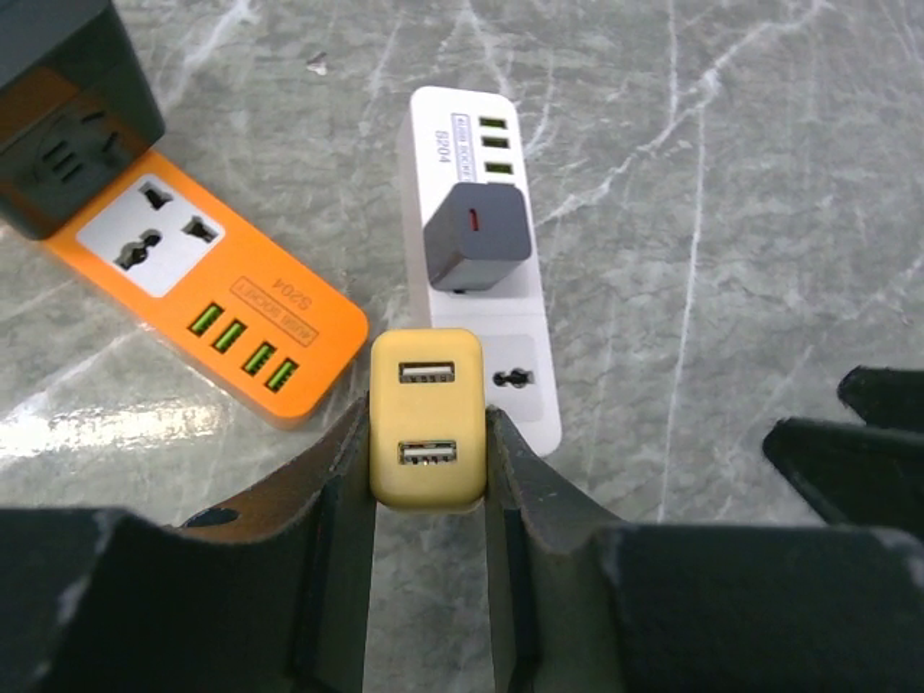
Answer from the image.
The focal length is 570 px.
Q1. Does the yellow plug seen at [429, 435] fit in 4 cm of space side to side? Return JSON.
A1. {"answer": true}

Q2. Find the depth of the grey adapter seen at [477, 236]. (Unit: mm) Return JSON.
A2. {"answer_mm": 190}

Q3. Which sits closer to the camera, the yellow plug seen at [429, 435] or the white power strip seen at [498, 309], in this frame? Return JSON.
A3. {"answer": "yellow plug"}

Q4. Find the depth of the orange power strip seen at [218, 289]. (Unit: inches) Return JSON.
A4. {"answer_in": 7.6}

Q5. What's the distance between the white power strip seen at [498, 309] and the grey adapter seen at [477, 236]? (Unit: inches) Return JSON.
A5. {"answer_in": 1.7}

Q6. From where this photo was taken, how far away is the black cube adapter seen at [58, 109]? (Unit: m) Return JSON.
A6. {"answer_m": 0.148}

